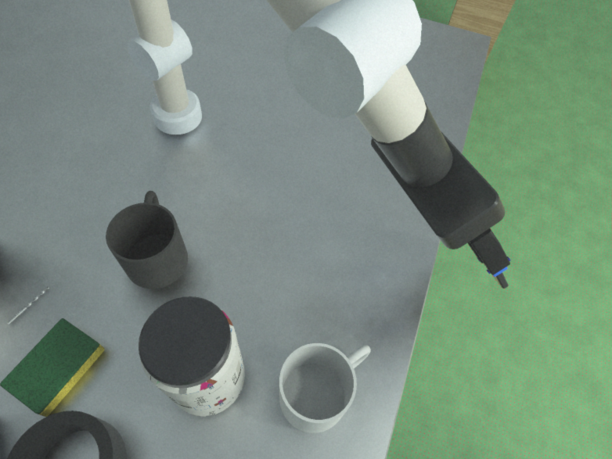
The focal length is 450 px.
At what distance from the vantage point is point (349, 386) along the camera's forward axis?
494 millimetres

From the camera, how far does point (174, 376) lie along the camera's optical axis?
15.21 inches

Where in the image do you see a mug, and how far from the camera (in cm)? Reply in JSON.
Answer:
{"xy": [318, 385], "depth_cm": 53.4}

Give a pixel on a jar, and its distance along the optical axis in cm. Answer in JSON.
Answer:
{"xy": [192, 355], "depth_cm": 39.6}

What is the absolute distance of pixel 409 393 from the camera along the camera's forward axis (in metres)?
1.186

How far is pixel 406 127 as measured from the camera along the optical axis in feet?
1.017

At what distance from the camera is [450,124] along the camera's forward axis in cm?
76.8

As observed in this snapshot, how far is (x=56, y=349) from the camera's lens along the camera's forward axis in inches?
20.43

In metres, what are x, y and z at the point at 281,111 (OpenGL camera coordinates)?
(-0.042, 0.199, -0.762)

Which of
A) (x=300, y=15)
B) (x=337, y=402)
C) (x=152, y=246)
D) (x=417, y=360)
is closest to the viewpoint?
(x=300, y=15)

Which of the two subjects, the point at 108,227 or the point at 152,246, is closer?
the point at 108,227

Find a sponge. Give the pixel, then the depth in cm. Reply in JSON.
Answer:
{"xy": [52, 367], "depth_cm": 50.8}

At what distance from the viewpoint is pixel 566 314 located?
1.324 metres

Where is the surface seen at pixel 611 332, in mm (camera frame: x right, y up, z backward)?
(882, -298, -1303)

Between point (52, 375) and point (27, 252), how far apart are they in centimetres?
19.0

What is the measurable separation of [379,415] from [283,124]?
465 mm

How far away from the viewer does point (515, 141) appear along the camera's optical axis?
1664mm

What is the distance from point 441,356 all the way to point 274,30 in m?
0.927

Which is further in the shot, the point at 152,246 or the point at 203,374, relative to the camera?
the point at 152,246

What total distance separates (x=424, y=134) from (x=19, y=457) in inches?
18.91
